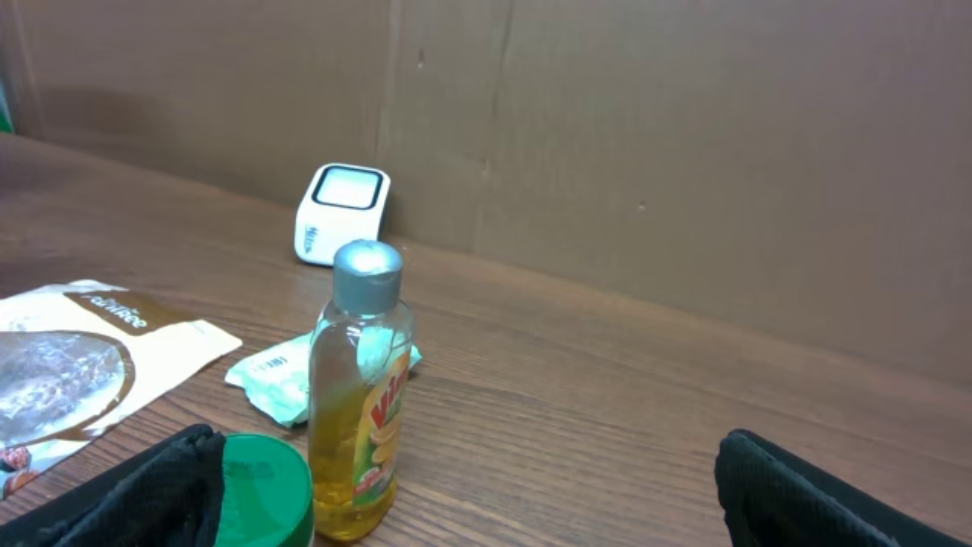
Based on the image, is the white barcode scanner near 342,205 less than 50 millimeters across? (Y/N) N
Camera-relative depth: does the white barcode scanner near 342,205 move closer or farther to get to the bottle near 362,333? closer
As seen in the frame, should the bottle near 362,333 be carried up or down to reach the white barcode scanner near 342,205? up
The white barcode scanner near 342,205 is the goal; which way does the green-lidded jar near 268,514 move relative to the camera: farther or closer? farther
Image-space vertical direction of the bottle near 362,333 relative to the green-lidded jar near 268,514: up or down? up
